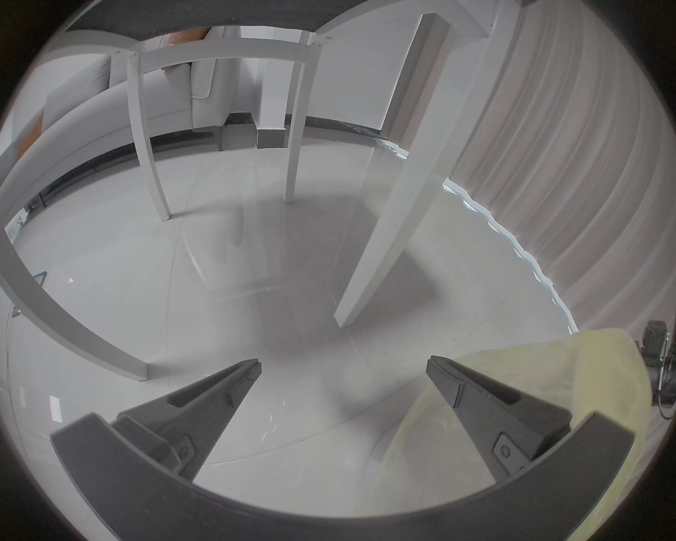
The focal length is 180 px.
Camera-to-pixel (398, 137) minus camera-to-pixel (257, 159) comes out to 75.7 cm.
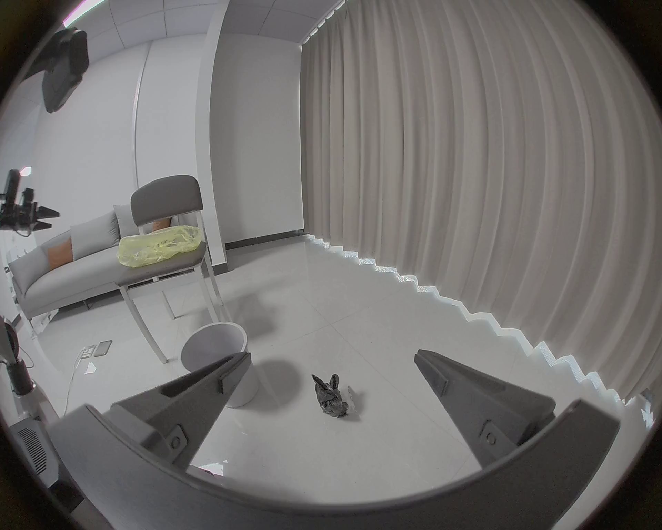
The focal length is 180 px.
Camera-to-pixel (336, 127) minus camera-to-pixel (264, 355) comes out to 76.7 cm.
